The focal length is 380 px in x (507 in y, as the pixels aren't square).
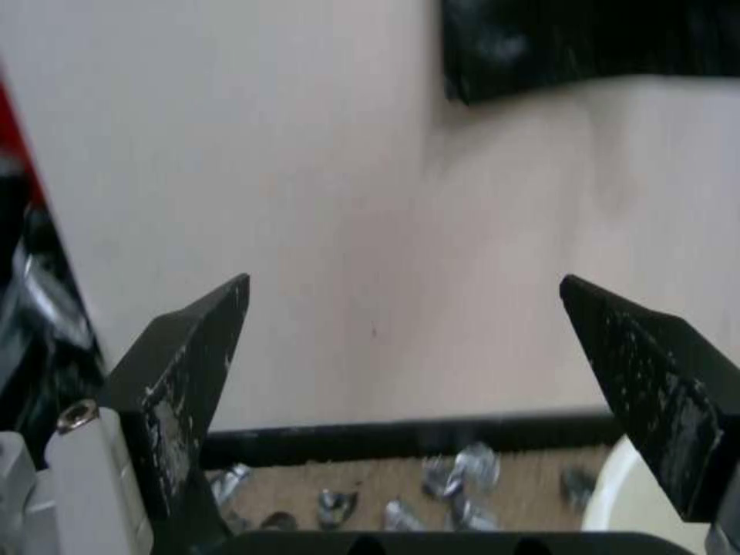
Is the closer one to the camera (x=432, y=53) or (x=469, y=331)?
(x=432, y=53)

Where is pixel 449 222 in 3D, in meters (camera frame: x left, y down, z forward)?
(-0.090, -0.047, 0.426)

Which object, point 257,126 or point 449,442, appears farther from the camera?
point 449,442

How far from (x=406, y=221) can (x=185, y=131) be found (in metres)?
0.248

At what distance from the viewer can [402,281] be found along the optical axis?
1.489 ft

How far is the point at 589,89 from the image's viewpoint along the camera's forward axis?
1.233 ft

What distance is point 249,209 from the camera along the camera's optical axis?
424mm

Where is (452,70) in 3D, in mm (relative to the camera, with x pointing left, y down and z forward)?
(-77, -145, 349)

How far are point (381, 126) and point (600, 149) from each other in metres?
0.233

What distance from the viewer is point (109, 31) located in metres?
0.362

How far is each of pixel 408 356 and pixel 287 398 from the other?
0.569 feet

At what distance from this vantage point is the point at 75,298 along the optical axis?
0.463 meters

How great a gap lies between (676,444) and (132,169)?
18.84 inches

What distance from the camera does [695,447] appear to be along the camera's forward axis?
76 mm

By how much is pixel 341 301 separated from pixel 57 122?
33.6 centimetres

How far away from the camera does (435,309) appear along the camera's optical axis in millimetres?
467

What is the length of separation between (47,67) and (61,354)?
24.4 centimetres

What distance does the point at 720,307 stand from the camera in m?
0.462

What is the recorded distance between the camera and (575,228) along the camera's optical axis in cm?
42.7

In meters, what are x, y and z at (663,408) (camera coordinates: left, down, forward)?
(-0.066, 0.022, 0.083)
